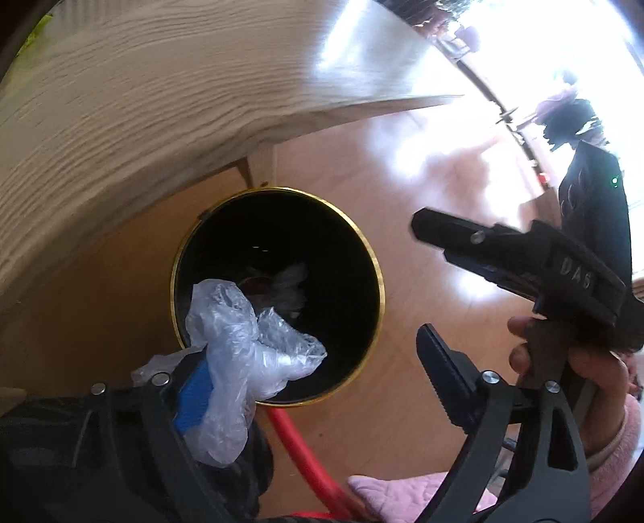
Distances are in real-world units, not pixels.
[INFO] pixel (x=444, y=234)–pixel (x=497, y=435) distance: 9.9 centimetres
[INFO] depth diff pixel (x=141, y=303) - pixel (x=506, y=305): -56.9 centimetres
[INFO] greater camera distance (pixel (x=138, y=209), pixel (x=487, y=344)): pixel (x=487, y=344)
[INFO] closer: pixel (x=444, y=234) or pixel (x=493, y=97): pixel (x=444, y=234)
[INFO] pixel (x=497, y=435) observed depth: 4.3 centimetres
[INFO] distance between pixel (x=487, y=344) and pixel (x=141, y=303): 116.2 centimetres
